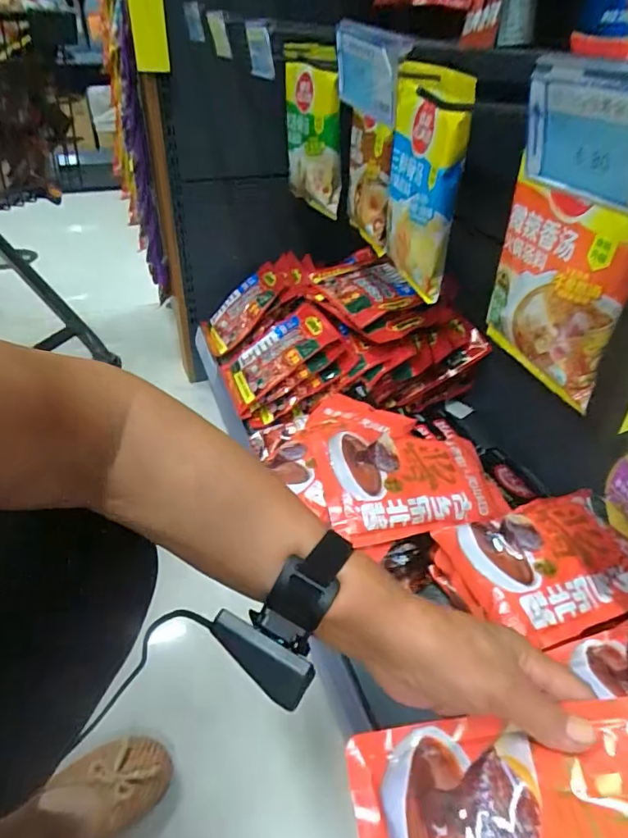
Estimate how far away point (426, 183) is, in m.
0.601
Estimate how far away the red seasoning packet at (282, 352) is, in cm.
90.4
